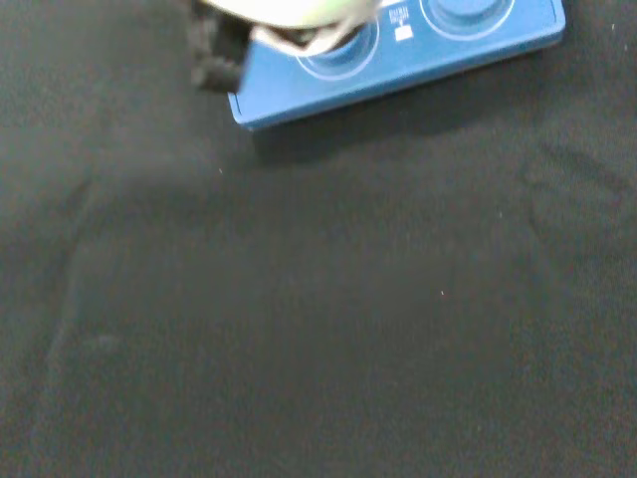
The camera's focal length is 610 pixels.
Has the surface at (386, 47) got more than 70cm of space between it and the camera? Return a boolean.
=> false
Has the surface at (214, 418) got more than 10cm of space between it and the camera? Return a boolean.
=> true
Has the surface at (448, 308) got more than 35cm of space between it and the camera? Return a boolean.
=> false
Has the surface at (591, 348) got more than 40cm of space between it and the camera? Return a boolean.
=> false
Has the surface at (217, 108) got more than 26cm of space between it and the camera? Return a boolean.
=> true
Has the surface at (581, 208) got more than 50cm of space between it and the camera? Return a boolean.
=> false
